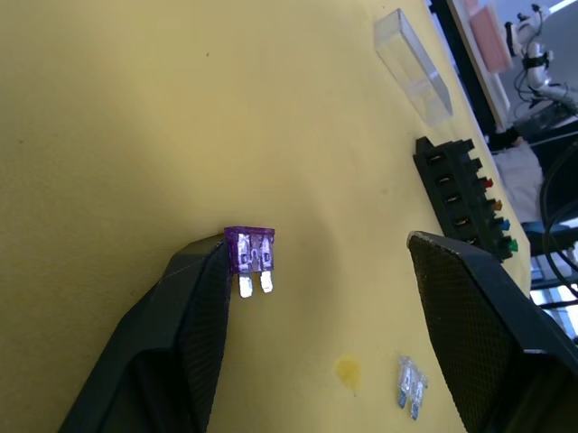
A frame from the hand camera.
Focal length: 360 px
Query: Along the viewing direction, how far away is pixel [176, 121]?
Result: Measured from the camera, pixel [176, 121] is 9.6 centimetres away.
Query: Compute the norm of the vector from the purple fuse at [248, 250] to pixel [79, 177].
Result: The real-world distance between the purple fuse at [248, 250] and pixel [79, 177] is approximately 4.2 centimetres.
Query: Is pixel [105, 39] set back farther from the camera than pixel [295, 320]?
Result: no
Query: depth check: pixel [79, 177] beyond pixel [333, 161]?
Result: no
Query: Compute the depth of the purple fuse at [248, 250] in camera coordinates.
Result: Looking through the camera, the purple fuse at [248, 250] is about 9.3 centimetres away.
